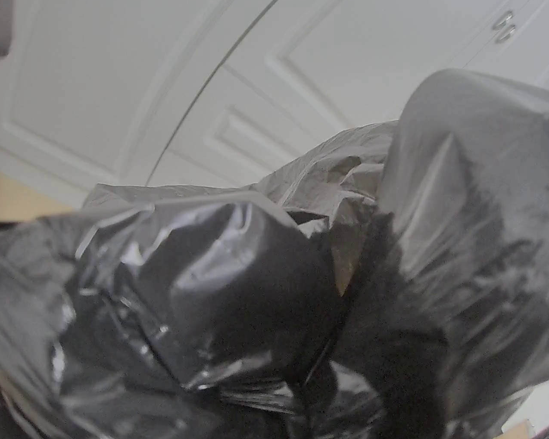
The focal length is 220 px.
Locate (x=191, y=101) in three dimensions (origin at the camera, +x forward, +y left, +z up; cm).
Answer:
(34.5, 14.5, 20.0)

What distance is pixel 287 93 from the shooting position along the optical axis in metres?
0.37

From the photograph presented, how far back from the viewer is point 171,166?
16.73 inches

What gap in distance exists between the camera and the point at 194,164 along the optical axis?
0.43 m

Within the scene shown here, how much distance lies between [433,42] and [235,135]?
1.533 feet

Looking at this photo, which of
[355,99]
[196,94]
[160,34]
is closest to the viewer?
[160,34]

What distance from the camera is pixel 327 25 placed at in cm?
28.9

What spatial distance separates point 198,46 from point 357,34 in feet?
0.90

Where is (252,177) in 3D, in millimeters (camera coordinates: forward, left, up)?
(484, 48, 92)

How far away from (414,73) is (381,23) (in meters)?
0.14

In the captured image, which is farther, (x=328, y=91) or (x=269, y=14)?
(x=328, y=91)

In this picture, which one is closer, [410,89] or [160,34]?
[160,34]

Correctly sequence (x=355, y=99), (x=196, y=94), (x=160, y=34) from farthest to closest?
(x=355, y=99)
(x=196, y=94)
(x=160, y=34)

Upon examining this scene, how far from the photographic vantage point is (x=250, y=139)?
42.0 cm

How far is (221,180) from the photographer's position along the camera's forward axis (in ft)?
1.55

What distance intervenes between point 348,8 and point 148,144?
0.43 metres

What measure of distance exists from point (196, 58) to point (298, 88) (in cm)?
18.3

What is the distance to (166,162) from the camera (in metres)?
0.42

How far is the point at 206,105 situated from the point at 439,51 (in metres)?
0.51

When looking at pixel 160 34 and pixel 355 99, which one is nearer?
pixel 160 34

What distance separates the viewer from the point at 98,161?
1.233 ft

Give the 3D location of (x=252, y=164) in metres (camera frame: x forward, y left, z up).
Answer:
(0.461, 0.048, 0.114)

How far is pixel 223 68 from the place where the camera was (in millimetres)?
317
